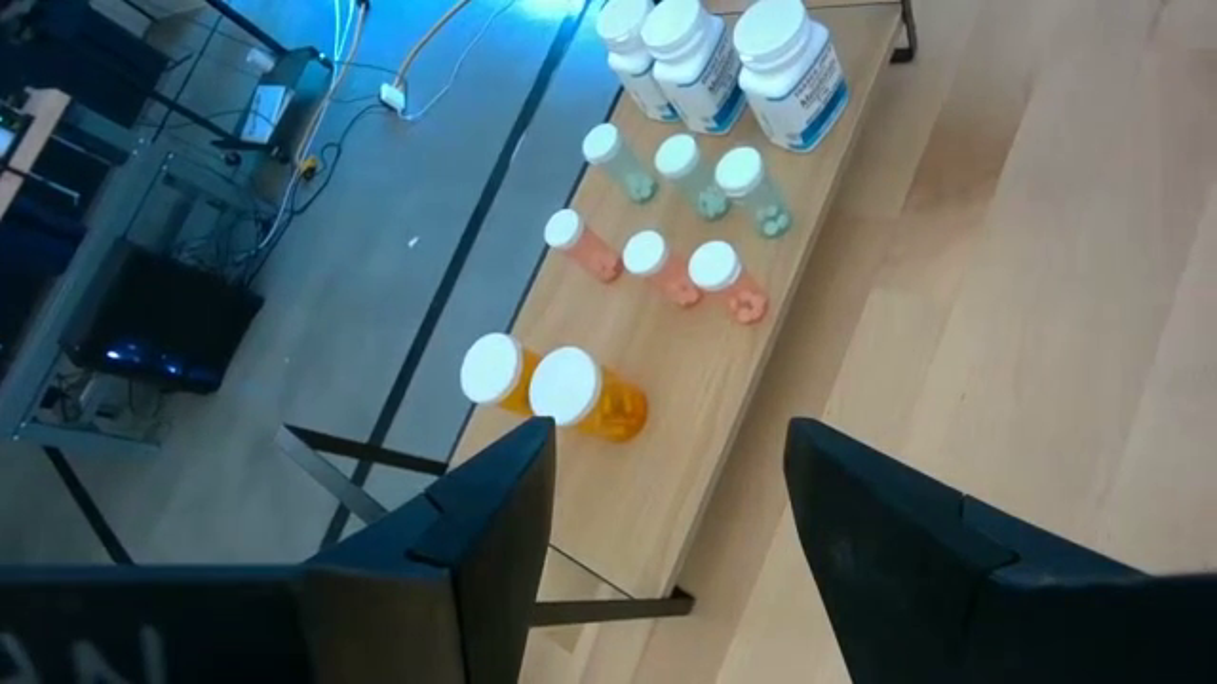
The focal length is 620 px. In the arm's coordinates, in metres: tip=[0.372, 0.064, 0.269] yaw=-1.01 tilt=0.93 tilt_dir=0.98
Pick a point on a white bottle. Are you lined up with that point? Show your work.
White bottle: at (792, 78)
Going straight down, the gripper lands at: (886, 594)
Error right in the image ≈ 0.016 m, ignoring height (the point only appears left of the landing spot because of the viewpoint)
Error up in the image ≈ 0.256 m
Image right, in the arm's axes = (cos(yaw), sin(yaw)) = (cos(-1.01), sin(-1.01)) = (0.532, -0.847)
Image up, in the arm's axes = (-sin(yaw), cos(yaw)) = (0.847, 0.532)
Move = error right × image right + error up × image up = 0.016 × (0.532, -0.847) + 0.256 × (0.847, 0.532) = (0.225, 0.123) m
Target = tip + move = (0.372, 0.064) + (0.225, 0.123) = (0.597, 0.187) m
Distance to move = √(0.225² + 0.123²) = 0.256 m
Lined up (within 0.02 m)? 0.256 ≥ 0.02, so no
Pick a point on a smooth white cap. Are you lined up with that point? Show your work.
Smooth white cap: at (491, 367)
Going straight down, the gripper lands at: (886, 594)
Error right in the image ≈ -0.189 m
Error up in the image ≈ 0.129 m
Image right, in the arm's axes = (cos(yaw), sin(yaw)) = (cos(-1.01), sin(-1.01)) = (0.532, -0.847)
Image up, in the arm's axes = (-sin(yaw), cos(yaw)) = (0.847, 0.532)
Move = error right × image right + error up × image up = -0.189 × (0.532, -0.847) + 0.129 × (0.847, 0.532) = (0.009, 0.229) m
Target = tip + move = (0.372, 0.064) + (0.009, 0.229) = (0.381, 0.293) m
Distance to move = √(0.009² + 0.229²) = 0.229 m
Lined up (within 0.02 m)? 0.229 ≥ 0.02, so no
